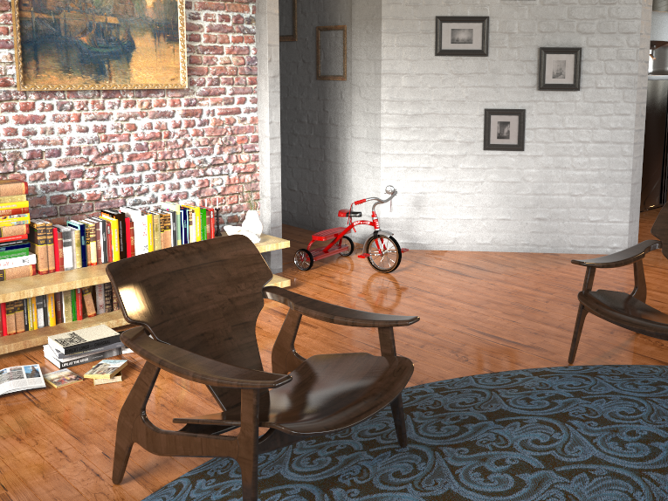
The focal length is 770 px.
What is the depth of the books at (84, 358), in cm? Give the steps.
Edge pixels: (44, 351), (122, 353)
Physical size ~ 41.3 cm
Size in pixels = sqrt((122 - 44)**2 + (353 - 351)**2) = 78 px
Depth = focal length * physical size / size in pixels = 770 * 41.3 / 78 = 407.7 cm
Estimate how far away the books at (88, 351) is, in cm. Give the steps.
Edge pixels: (45, 351), (123, 347)
Physical size ~ 41.0 cm
Size in pixels = sqrt((123 - 45)**2 + (351 - 347)**2) = 78 px
Depth = focal length * physical size / size in pixels = 770 * 41.0 / 78 = 404.7 cm
